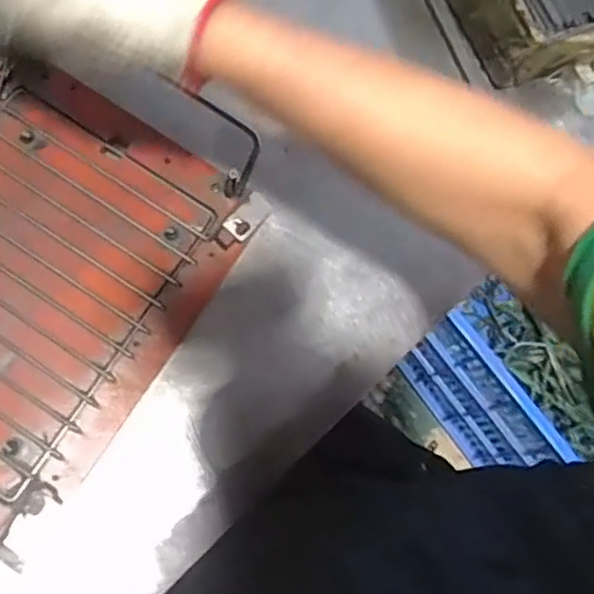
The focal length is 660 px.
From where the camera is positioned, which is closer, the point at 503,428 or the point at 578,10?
the point at 578,10

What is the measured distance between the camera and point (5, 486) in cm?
41.8

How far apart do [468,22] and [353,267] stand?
0.776 feet

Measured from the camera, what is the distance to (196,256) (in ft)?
1.559

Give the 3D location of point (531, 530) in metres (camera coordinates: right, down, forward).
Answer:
(0.088, 0.089, 0.267)

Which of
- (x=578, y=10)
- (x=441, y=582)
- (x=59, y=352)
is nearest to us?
(x=441, y=582)

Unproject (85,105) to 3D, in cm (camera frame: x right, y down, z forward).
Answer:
(-16.3, -14.7, 48.7)

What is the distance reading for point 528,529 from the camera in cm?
26.9

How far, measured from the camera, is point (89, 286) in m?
0.457

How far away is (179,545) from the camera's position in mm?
441

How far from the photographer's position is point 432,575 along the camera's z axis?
28.7 centimetres

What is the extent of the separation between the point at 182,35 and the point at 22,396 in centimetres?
26.7

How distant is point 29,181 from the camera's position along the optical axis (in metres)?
0.465

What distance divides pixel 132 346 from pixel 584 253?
291 mm

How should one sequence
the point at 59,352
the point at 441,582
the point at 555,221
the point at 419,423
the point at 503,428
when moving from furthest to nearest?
the point at 419,423 → the point at 503,428 → the point at 59,352 → the point at 555,221 → the point at 441,582

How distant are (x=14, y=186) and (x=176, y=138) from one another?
0.425 ft

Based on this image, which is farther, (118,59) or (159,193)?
(159,193)

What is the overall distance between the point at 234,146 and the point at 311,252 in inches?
4.03

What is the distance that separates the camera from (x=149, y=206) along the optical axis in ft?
1.570

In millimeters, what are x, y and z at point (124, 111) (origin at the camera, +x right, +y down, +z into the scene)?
(-133, -142, 491)

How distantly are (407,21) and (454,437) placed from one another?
80.2 cm

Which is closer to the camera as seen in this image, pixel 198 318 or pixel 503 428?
pixel 198 318

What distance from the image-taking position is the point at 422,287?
1.728 feet
